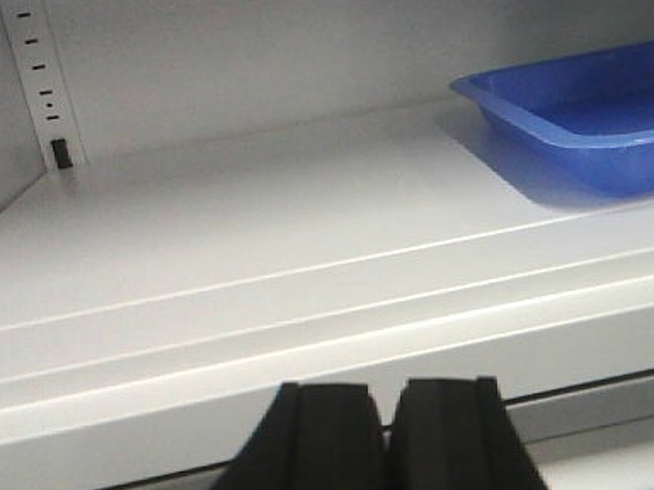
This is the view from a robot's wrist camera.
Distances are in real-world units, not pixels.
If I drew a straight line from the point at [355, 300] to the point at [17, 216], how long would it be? 31 centimeters
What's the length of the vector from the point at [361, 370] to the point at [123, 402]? 8 centimeters
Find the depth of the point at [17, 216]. 54 centimeters
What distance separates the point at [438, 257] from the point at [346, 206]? 11 centimeters
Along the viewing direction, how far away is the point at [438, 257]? 34 centimeters
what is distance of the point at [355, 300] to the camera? 31 centimeters
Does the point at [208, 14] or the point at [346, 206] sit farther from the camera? the point at [208, 14]
